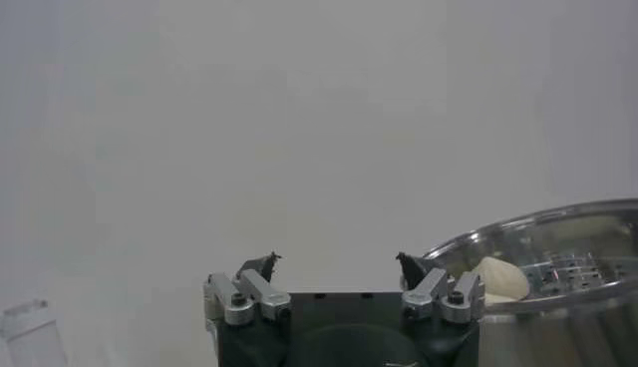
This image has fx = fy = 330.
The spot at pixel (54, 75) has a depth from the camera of 62 centimeters.
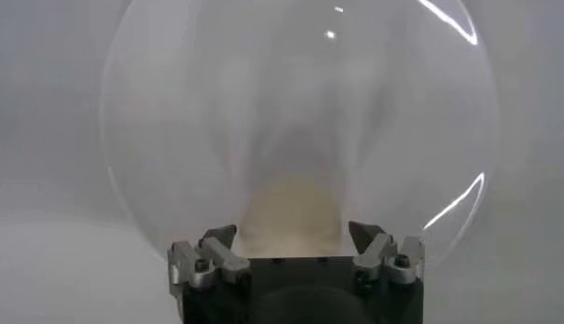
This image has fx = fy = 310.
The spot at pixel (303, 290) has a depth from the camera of 14 centimeters.
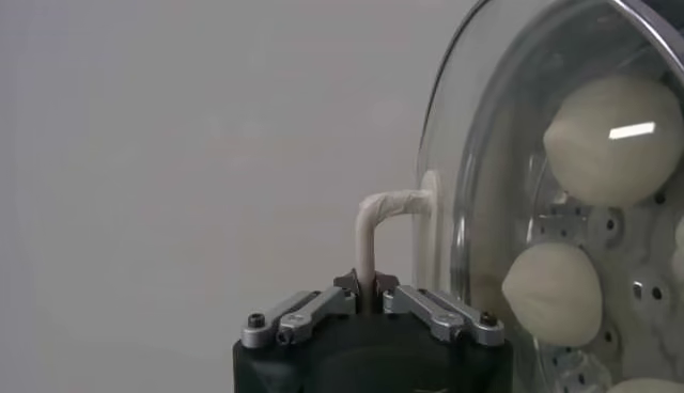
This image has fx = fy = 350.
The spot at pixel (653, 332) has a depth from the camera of 19 centimeters.
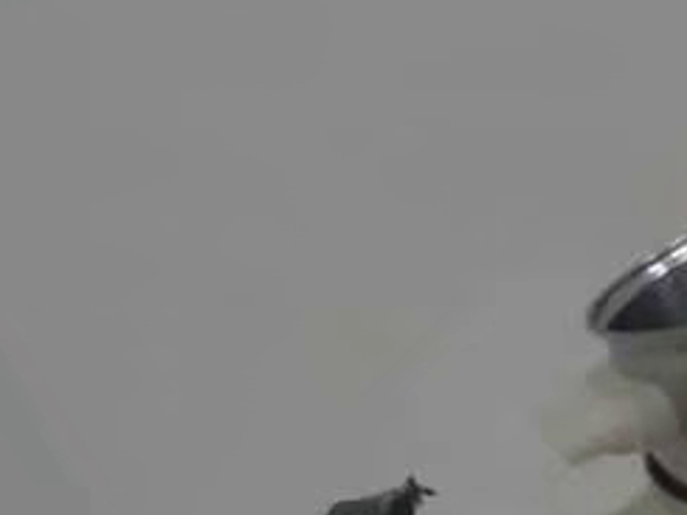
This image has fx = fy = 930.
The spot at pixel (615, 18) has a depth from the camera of 67 centimeters.
